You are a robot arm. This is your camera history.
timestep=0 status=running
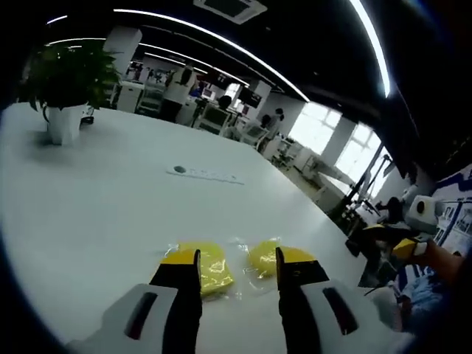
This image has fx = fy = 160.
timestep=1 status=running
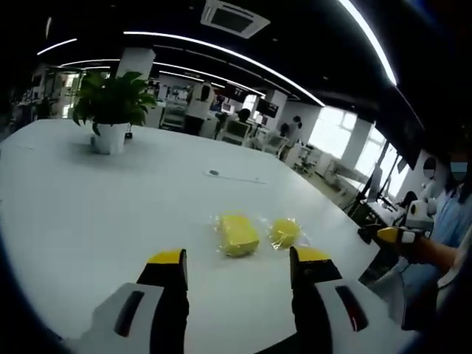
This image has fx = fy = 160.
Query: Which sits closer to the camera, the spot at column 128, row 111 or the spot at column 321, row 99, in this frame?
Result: The spot at column 128, row 111 is closest.
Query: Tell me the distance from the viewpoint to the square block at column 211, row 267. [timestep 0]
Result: About 21cm.
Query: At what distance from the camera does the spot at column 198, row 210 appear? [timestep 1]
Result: The depth is 40cm.
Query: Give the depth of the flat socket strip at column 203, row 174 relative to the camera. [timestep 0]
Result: It's about 53cm away.
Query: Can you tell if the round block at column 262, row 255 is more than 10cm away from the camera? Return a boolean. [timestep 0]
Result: true
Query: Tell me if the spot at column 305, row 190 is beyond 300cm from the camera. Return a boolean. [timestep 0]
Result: true
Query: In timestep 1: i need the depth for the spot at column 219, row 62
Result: That's 453cm.
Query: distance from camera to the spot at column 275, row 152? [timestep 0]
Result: Approximately 458cm.
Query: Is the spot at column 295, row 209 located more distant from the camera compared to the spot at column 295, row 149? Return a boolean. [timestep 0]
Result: false
